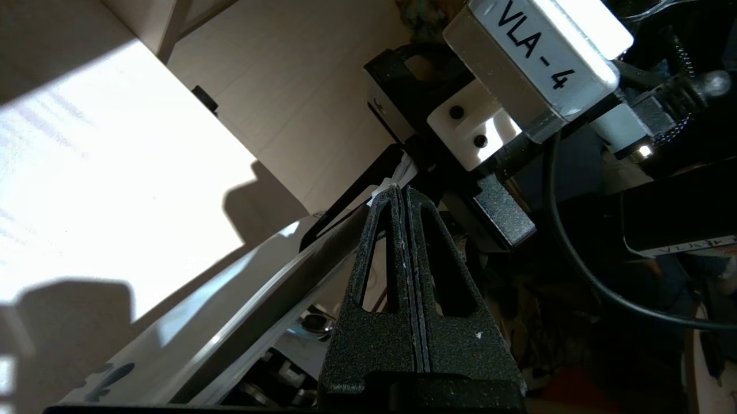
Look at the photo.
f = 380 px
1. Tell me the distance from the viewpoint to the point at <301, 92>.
Measured from the camera, the point at <301, 92> is 1278 millimetres away.
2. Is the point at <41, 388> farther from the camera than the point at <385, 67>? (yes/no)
Yes.
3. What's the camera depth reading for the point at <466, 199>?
The point at <466, 199> has a depth from the camera of 168 millimetres.
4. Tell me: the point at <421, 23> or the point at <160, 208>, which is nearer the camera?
Measured from the camera, the closer of the point at <421, 23> and the point at <160, 208> is the point at <160, 208>.
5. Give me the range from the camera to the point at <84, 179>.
Relative to the camera, the point at <84, 179> sits at a depth of 238 millimetres.
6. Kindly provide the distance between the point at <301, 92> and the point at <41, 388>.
The vector from the point at <301, 92> to the point at <41, 388> has a length of 1186 millimetres.
